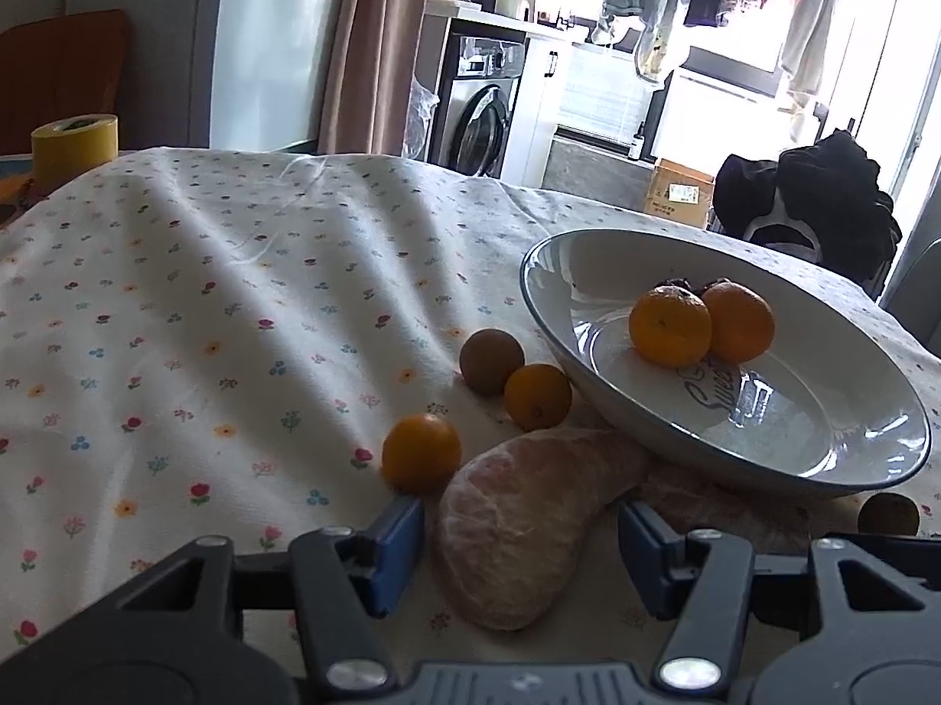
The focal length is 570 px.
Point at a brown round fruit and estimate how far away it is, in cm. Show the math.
Position in the image: (491, 360)
Edge pixels: (469, 388), (509, 333)
Size in pixels = sqrt((509 - 469)**2 + (388 - 333)**2) = 68 px
Physical size ~ 2.6 cm
Distance from the camera = focal length * physical size / size in pixels = 570 * 2.6 / 68 = 21.8 cm
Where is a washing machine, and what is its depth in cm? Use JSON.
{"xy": [481, 118], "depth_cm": 174.6}
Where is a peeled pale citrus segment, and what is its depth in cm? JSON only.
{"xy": [522, 527], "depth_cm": 15.2}
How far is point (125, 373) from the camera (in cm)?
18.4
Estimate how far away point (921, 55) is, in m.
1.17
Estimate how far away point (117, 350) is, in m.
0.19
